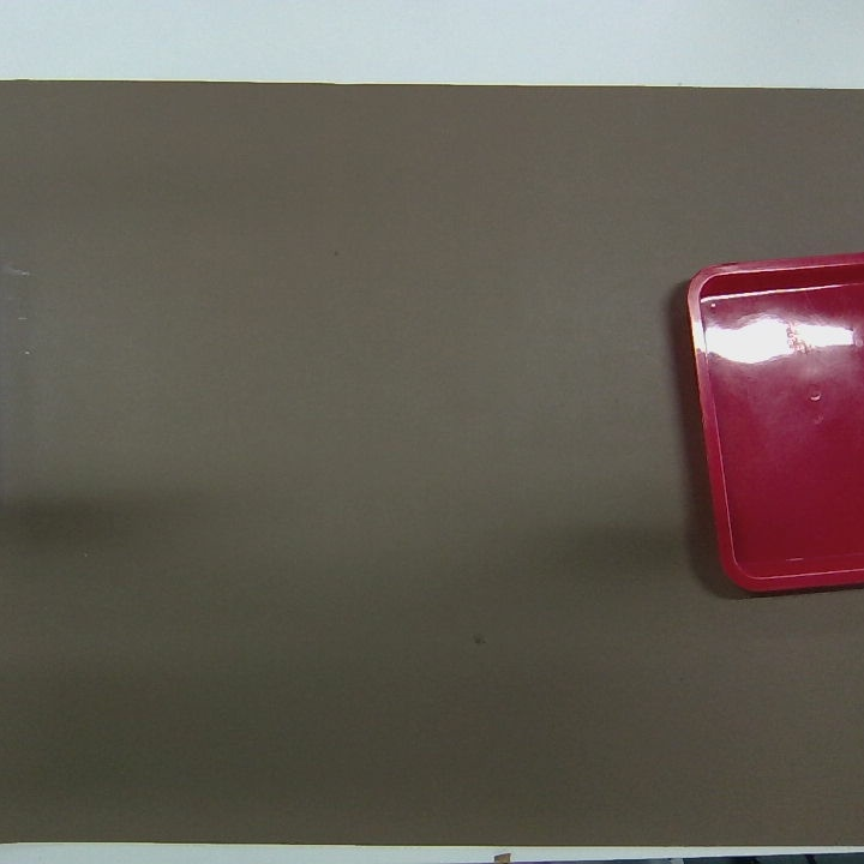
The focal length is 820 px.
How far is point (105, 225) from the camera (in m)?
0.88
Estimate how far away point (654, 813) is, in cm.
81.5
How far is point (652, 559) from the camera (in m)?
0.84
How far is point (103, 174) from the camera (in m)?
0.89
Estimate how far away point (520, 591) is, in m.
0.84
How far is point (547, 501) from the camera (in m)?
0.85
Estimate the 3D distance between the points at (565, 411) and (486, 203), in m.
0.24
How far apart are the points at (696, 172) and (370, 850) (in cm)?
78.2
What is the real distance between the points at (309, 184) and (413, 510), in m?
0.37
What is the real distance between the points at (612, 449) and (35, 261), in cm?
64.1
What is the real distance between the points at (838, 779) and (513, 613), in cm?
35.7
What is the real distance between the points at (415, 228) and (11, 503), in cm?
51.2
